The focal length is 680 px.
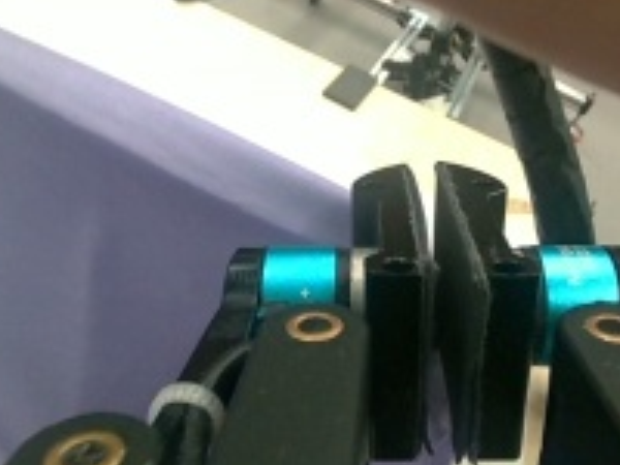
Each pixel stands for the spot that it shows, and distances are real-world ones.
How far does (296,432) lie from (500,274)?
0.034 metres

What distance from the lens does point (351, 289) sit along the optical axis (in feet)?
0.283

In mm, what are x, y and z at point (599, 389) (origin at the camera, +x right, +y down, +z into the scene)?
(27, 15, 62)

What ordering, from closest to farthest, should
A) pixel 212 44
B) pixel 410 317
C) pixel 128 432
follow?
pixel 128 432, pixel 410 317, pixel 212 44

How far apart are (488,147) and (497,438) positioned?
12.53 inches

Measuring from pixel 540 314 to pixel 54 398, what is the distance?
0.153 meters

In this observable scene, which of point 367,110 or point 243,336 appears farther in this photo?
point 367,110

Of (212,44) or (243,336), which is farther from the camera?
(212,44)

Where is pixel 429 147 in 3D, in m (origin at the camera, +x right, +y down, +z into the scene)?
(0.065, -0.047, 0.362)

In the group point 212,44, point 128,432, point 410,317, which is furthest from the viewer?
point 212,44

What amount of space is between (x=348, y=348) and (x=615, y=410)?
26 mm

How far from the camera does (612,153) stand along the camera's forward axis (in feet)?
6.591

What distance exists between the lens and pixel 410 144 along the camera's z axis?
1.180 feet

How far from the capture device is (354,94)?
1.236 feet

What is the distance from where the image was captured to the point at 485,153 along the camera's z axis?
380mm

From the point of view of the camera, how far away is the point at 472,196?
0.319ft

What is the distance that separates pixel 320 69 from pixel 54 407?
0.819 ft

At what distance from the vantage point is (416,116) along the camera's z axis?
0.383 meters

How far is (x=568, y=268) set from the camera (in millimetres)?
84

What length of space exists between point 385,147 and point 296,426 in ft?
0.971

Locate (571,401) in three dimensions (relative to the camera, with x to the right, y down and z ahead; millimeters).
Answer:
(27, 18, 68)

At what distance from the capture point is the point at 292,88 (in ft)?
1.173

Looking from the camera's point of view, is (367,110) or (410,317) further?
(367,110)
